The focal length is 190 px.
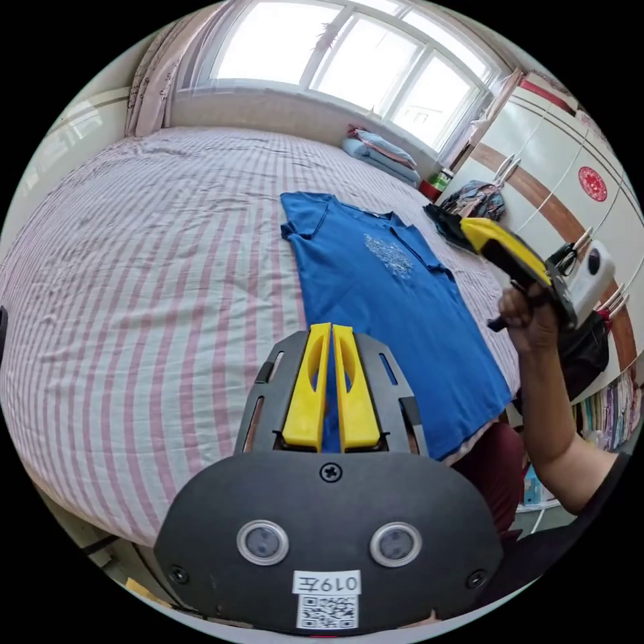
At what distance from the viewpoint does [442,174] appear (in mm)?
1877

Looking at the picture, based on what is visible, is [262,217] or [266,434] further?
[262,217]

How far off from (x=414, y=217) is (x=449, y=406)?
99.5 centimetres

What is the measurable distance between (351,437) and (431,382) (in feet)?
1.18

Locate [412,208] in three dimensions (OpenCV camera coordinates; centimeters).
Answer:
(56.4, -74.0, 98.4)

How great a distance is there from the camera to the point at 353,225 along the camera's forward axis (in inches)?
21.74

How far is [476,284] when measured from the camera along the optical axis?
2.464 ft

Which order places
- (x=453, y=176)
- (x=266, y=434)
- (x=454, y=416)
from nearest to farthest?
1. (x=266, y=434)
2. (x=454, y=416)
3. (x=453, y=176)

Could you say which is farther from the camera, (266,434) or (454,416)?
(454,416)

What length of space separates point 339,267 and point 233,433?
0.38 meters

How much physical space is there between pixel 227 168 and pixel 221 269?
2.001ft

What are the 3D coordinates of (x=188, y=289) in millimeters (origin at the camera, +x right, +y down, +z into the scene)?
(-238, -65, 280)

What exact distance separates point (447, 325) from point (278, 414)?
0.55 m

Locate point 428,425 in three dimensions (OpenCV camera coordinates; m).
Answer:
(0.193, 0.182, 0.286)

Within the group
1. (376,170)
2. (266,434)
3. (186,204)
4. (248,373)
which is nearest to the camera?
(266,434)

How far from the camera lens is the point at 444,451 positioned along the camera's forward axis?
0.878 ft

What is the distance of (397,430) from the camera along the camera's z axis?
62mm

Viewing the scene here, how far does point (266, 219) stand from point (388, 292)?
37.4 centimetres

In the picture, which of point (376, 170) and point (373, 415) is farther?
point (376, 170)

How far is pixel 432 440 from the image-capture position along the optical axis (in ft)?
0.90

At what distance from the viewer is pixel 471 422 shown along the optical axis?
0.32 m

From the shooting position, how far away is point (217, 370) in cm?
23.4

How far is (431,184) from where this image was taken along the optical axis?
2.05 meters
